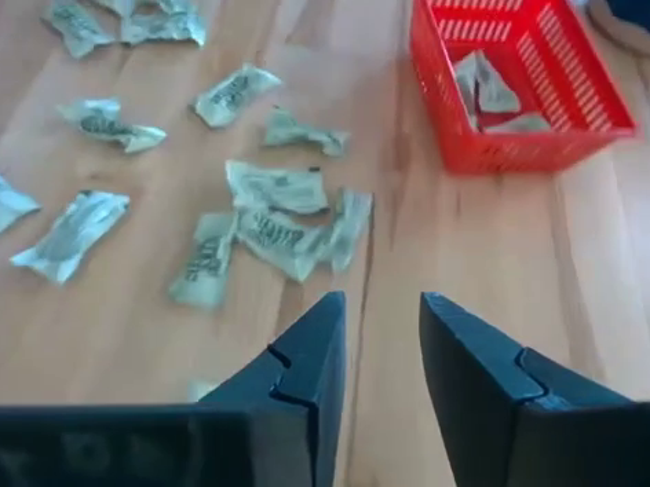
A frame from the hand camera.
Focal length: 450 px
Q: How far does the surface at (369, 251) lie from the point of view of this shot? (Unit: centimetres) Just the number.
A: 26.1
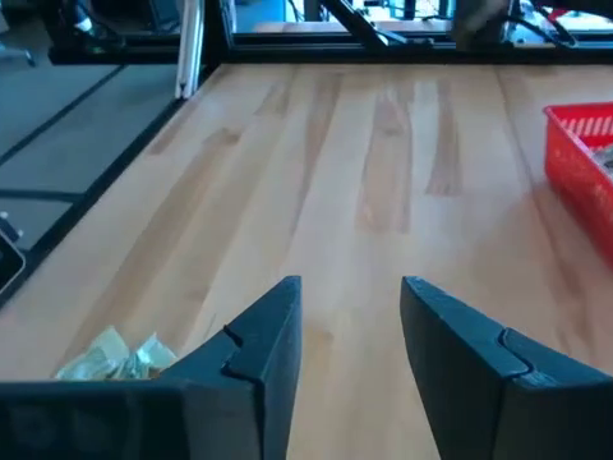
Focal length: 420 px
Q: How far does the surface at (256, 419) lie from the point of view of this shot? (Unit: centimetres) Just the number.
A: 5.5
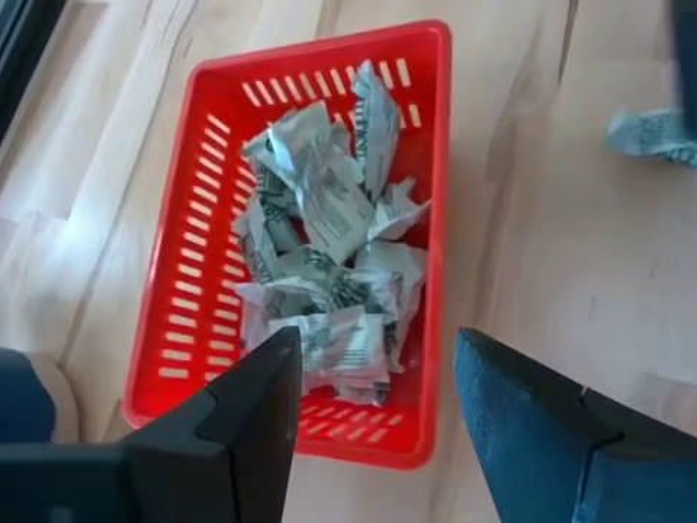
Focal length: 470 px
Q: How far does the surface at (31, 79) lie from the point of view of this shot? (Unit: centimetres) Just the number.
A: 33.9
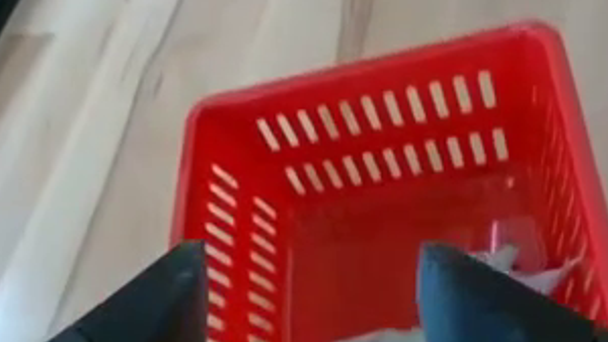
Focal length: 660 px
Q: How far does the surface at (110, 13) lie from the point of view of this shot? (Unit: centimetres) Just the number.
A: 35.3
